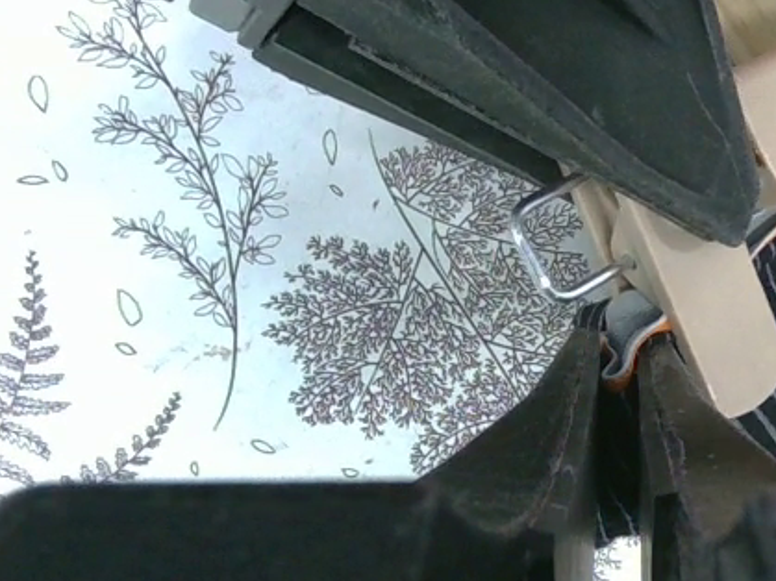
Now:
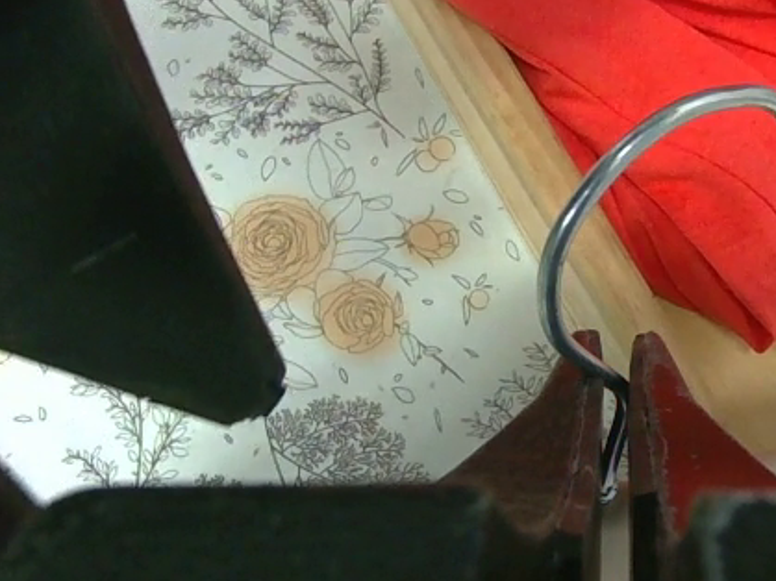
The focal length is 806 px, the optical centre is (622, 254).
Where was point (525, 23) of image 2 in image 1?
out of view
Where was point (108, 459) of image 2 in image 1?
[179, 228]
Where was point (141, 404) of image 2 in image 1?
[205, 151]
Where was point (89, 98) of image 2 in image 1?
moved
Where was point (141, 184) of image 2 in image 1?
moved
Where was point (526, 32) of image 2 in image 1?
out of view
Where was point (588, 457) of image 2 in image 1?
on the gripper
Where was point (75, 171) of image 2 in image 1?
moved
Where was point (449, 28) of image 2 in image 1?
out of view
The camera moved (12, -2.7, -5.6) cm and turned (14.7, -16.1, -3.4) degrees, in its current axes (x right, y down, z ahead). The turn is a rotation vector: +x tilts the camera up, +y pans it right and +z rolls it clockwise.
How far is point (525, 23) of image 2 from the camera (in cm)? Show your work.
Match in image 1: out of view, so can't triangulate
Depth ≈ 27.9 cm
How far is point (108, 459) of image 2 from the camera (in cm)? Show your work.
Match in image 1: (179, 228)
Lens distortion: small
With the camera's turn undone = (179, 228) rotated by (-14.7, 16.1, 3.4) degrees = (432, 413)
Disparity in x = 432 − 108 = 324 px
Pixels from centre = 432 − 622 = -190 px
Depth = (focal length × move right − pixels from centre × move ahead) / disparity = (806 × 12 − (-190) × (-5.6)) / 324 = (9672 − 1064) / 324 = 8608 / 324 = 26.6 cm
